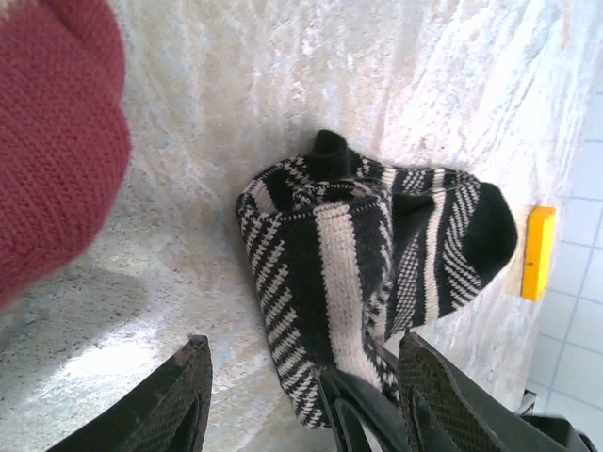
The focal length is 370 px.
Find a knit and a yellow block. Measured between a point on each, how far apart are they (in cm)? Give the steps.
Knit: pixel (63, 127), depth ≈ 6.4 cm
Yellow block: pixel (541, 220), depth ≈ 33.9 cm
Difference across the image ≈ 26.5 cm
Depth difference = 33.9 − 6.4 = 27.5 cm
Total distance = √(difference across the image² + depth difference²) = √(26.5² + 27.5²) = 38.2 cm
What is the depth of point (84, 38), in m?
0.070
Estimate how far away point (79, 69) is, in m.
0.066
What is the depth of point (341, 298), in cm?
10.5
